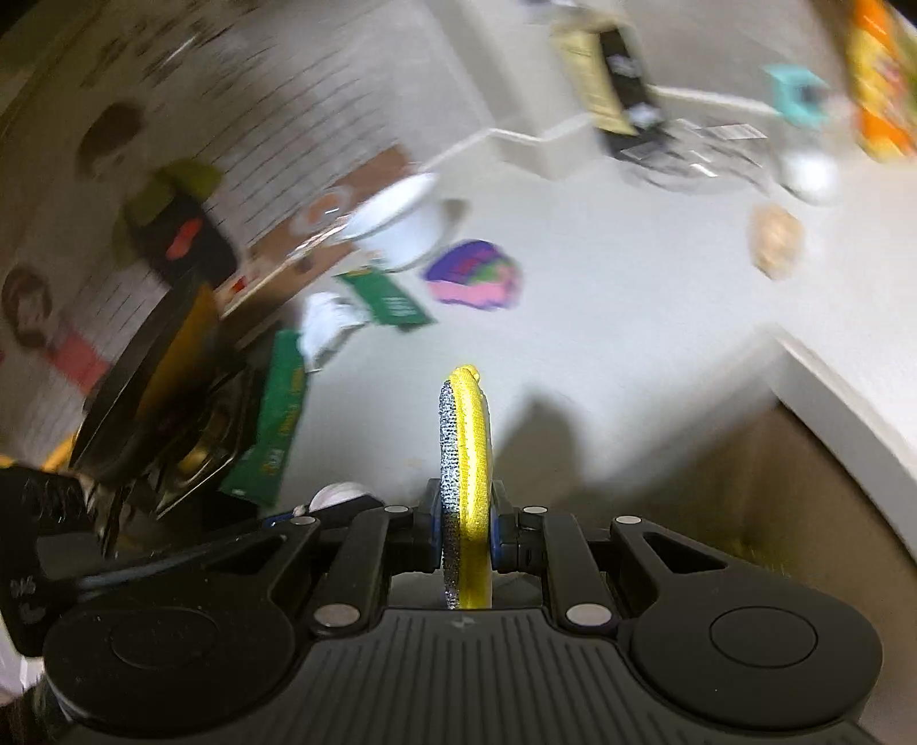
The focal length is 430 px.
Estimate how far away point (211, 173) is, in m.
0.55
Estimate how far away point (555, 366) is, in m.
0.29
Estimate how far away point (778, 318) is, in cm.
22.0
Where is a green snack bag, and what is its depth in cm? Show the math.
Location: (390, 306)
Endpoints: (371, 313), (396, 285)
Size in pixels = √((396 − 371)² + (313 − 285)²) = 38 px
Physical size ≈ 4.2 cm
Depth = focal length × physical size / size in pixels = 430 × 4.2 / 38 = 47.5 cm
